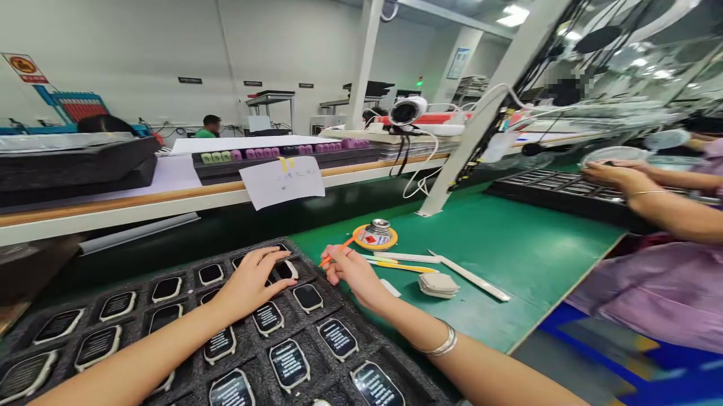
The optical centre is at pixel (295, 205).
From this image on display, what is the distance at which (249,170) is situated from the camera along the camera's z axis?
27.8 cm

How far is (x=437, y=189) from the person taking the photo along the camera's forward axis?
1.802 ft

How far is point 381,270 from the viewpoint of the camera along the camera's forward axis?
1.204 ft

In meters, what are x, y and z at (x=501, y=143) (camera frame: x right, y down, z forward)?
(0.502, -0.200, 0.441)

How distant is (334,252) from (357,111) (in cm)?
74.7

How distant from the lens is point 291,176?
1.038ft

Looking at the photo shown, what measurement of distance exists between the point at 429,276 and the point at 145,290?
1.616 ft

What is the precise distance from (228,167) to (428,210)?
0.63 m

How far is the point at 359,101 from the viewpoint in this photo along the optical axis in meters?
0.69

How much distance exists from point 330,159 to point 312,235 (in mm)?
348

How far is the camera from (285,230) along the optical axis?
917 millimetres

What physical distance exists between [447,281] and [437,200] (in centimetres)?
36.6

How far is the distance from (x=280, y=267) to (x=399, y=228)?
1.263 ft

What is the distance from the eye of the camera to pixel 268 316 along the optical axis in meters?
0.26

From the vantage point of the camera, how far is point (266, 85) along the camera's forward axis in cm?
273.8

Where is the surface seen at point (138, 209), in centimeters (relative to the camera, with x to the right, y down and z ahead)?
(-21.2, 0.8, 24.5)

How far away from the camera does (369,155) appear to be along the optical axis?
0.38 metres

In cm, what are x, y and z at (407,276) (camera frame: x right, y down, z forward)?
(22.1, 18.5, 35.7)
